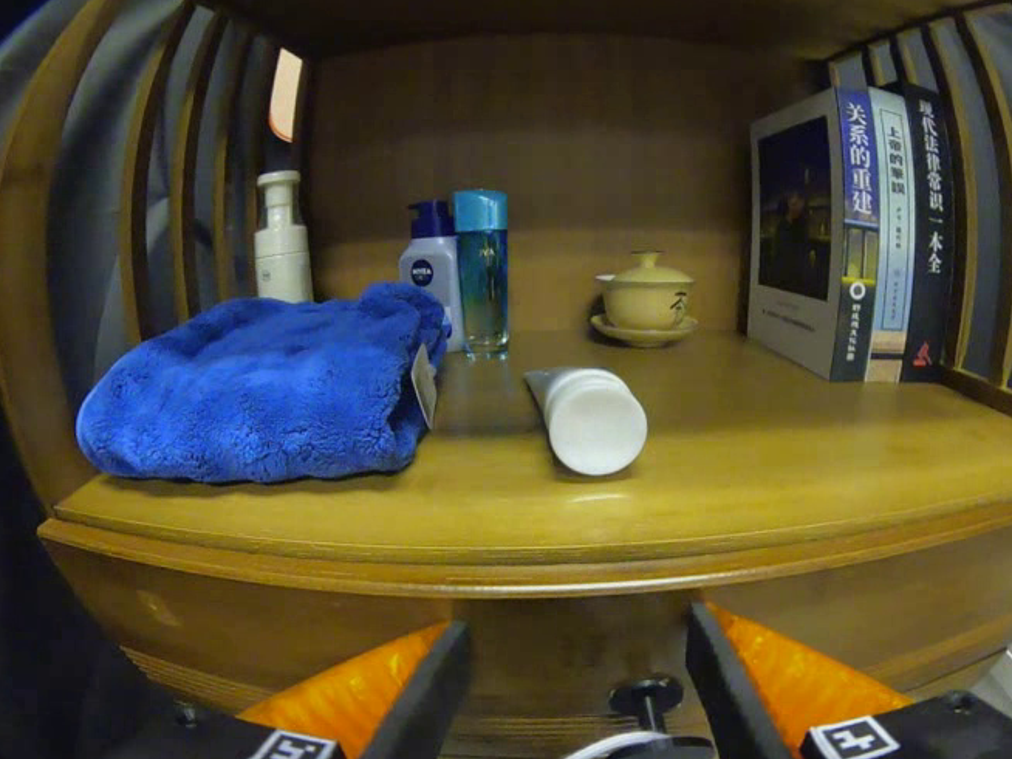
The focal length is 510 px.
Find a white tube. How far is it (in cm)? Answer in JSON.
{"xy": [594, 417], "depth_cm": 19.0}
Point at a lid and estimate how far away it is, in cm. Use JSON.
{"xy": [477, 205], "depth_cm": 33.2}
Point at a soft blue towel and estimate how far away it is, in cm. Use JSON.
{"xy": [265, 394], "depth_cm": 17.4}
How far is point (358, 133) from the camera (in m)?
0.39
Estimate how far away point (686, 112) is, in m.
0.41
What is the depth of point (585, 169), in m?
0.43
